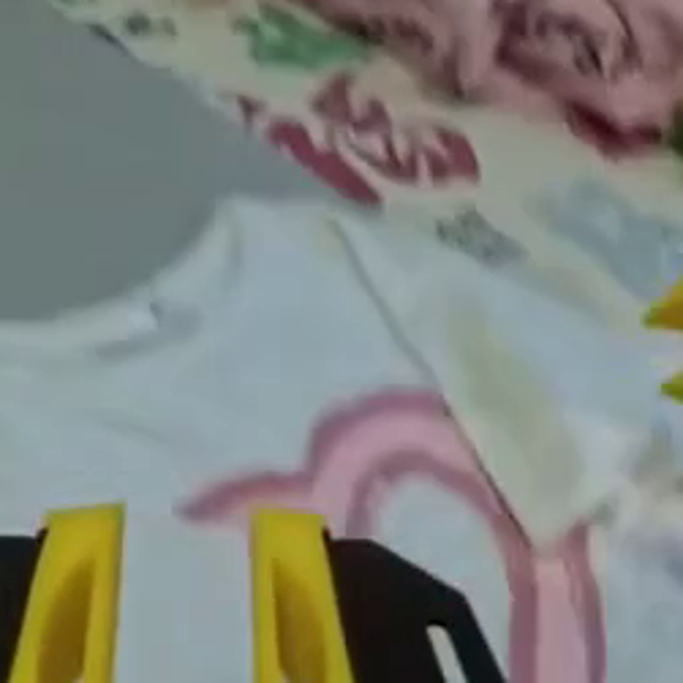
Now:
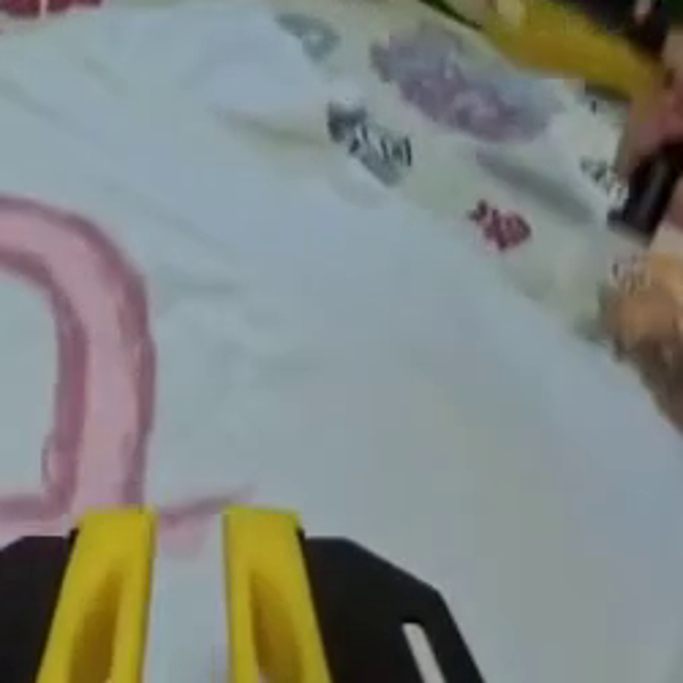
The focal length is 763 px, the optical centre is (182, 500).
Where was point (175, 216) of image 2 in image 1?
[601, 445]
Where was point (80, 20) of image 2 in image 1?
[462, 196]
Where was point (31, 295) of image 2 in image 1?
[470, 515]
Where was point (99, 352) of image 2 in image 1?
[548, 592]
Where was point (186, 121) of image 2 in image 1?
[587, 331]
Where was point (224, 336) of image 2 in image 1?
[661, 590]
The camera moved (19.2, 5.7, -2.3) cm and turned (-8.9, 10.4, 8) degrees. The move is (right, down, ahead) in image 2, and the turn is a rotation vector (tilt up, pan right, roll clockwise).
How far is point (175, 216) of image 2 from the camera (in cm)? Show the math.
Match in image 1: (601, 445)
Lens distortion: too large to triangulate
Estimated depth ≈ 53.7 cm
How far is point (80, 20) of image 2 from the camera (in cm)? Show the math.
Match in image 1: (462, 196)
Lens distortion: too large to triangulate
Estimated depth ≈ 65.1 cm
